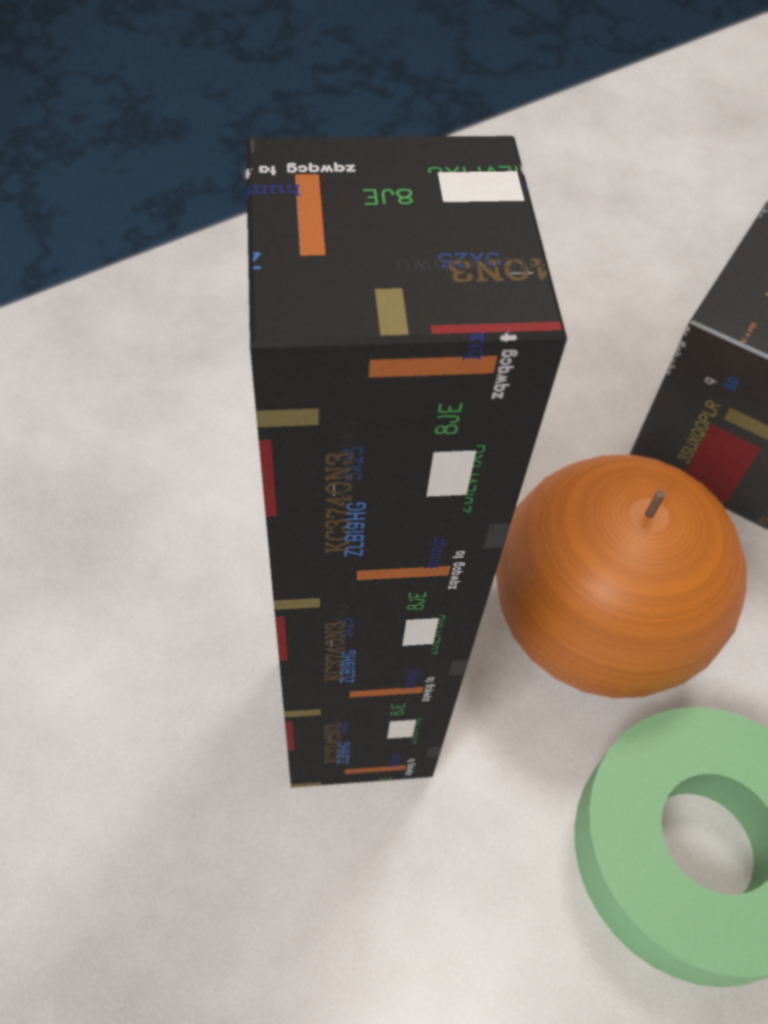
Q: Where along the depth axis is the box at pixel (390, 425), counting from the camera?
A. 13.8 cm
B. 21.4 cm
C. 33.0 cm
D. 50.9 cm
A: A
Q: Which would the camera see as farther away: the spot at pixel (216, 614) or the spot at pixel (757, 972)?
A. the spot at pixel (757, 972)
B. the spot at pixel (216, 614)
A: B
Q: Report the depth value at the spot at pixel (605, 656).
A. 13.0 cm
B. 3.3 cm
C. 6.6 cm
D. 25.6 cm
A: D
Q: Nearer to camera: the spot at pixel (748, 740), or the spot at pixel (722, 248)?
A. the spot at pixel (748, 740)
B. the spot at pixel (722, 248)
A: A
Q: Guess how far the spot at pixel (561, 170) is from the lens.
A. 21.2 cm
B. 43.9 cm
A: B
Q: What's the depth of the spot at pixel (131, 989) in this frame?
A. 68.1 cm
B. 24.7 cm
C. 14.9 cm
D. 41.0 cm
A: B
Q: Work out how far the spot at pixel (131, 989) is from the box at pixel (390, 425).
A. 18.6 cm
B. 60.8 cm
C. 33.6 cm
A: A
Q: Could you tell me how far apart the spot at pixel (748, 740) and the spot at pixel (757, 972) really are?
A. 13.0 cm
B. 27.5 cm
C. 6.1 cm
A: C
